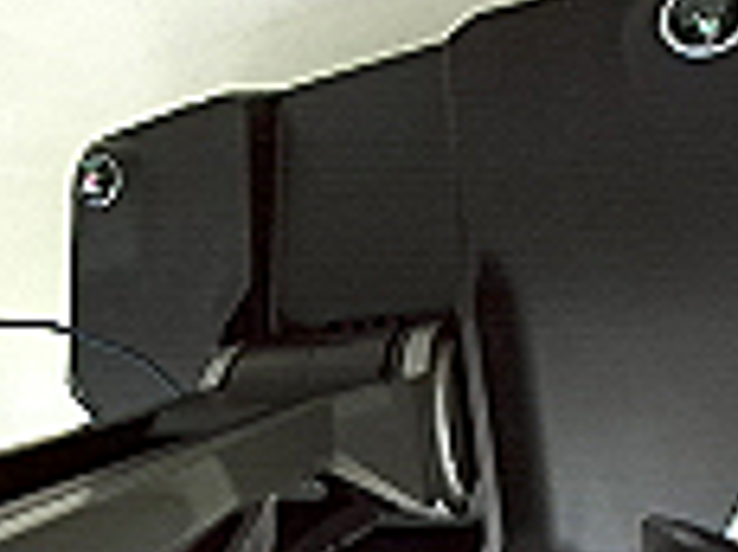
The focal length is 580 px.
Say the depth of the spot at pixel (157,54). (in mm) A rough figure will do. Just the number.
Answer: 906
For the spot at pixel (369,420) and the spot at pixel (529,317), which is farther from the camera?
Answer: spot at pixel (529,317)
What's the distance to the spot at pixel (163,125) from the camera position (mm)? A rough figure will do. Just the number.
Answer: 568
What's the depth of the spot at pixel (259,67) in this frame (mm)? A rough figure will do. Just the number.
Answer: 835
